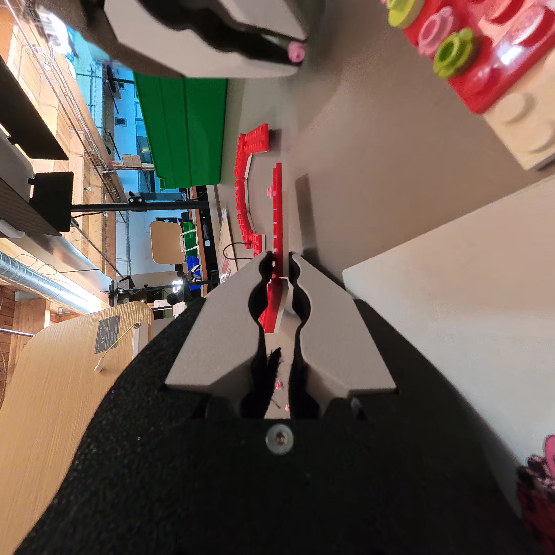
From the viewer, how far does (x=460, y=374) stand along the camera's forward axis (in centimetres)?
6.4

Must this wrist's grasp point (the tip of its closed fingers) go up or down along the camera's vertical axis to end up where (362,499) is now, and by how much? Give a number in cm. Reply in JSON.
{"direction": "down", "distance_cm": 5.5}

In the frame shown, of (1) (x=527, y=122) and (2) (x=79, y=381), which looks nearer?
(1) (x=527, y=122)

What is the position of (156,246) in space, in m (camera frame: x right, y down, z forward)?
(-0.931, -0.239, 1.788)

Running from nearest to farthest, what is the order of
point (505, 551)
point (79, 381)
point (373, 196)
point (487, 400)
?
point (505, 551) < point (487, 400) < point (373, 196) < point (79, 381)

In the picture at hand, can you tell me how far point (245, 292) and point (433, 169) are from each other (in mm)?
76

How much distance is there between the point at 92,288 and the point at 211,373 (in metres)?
5.912

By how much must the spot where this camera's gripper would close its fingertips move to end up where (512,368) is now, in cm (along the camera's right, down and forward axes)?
(5.3, 3.6, -9.9)

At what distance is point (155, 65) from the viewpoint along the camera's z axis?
12.9 cm

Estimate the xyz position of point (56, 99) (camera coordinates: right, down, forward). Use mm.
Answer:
(-4421, -3575, 4664)

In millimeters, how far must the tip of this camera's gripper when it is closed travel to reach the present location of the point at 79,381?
449

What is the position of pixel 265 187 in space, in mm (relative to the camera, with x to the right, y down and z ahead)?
(-10, -77, 200)

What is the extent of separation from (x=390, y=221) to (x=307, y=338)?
0.050 metres

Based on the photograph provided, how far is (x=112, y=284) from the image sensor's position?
4.984ft

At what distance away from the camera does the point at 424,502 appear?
41 millimetres

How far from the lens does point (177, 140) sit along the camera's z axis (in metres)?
0.330

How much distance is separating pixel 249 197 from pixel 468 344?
0.230m

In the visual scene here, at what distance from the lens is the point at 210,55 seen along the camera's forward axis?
11.1cm

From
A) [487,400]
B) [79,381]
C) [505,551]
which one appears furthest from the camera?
[79,381]

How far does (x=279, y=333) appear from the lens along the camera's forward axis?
0.666ft

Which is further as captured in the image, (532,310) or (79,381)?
(79,381)

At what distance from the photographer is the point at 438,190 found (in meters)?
0.065

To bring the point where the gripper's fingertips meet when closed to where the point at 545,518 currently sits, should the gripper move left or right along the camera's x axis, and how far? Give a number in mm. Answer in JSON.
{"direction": "right", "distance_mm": 56}

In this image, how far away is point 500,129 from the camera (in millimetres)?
49

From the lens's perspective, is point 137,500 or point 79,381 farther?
point 79,381

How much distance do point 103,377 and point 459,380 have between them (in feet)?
1.617

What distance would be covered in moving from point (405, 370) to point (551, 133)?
0.060 metres
